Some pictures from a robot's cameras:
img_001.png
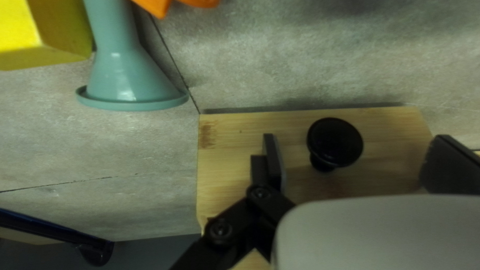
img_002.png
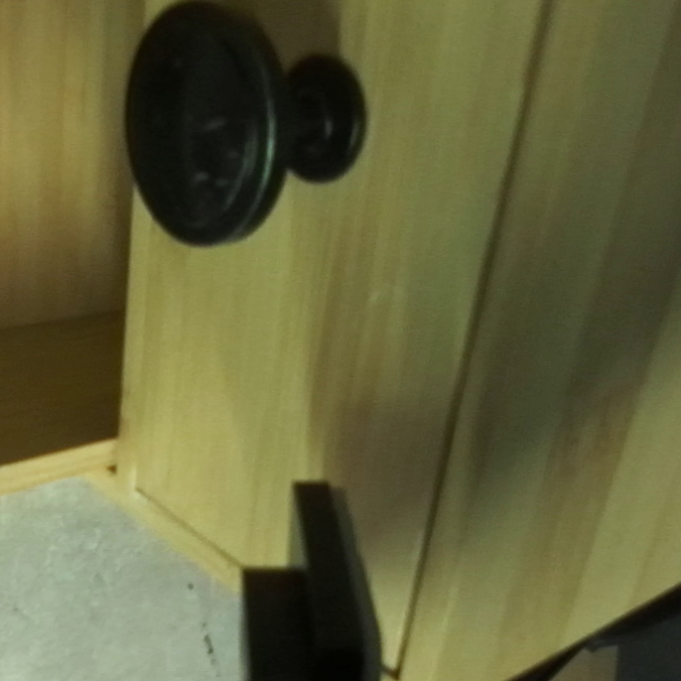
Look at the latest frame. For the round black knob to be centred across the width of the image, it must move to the right.
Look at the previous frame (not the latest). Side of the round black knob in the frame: right.
